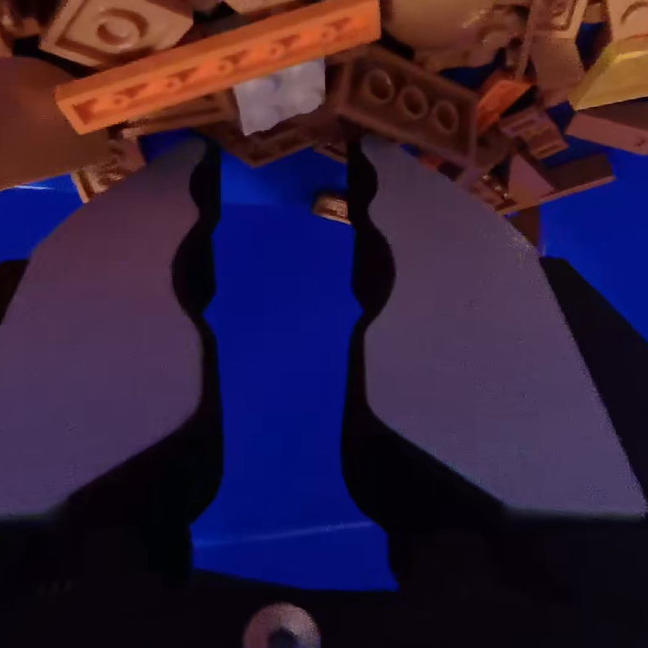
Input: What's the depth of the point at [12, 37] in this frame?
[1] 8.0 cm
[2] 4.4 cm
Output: [1] 8.0 cm
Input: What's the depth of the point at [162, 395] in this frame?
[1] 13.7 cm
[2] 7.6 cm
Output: [2] 7.6 cm
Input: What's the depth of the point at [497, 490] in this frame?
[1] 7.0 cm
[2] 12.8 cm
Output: [1] 7.0 cm
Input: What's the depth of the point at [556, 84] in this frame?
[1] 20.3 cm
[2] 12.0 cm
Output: [2] 12.0 cm
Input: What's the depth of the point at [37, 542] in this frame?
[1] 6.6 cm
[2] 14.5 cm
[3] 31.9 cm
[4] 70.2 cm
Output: [1] 6.6 cm
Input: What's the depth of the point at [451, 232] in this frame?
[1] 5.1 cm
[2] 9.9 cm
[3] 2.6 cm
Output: [2] 9.9 cm
